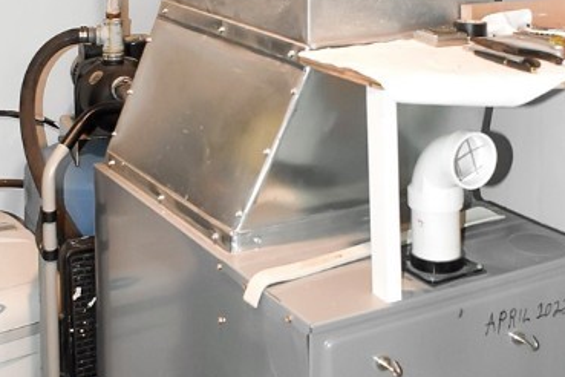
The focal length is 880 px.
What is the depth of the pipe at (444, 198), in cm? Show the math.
Endpoints: (469, 131), (419, 261)
Real size ≈ 17.3 cm
Apparent size = √((469 - 419)² + (261 - 131)²) = 139 px
Depth = focal length · real size / apparent size = 880 · 17.3 / 139 = 109.5 cm
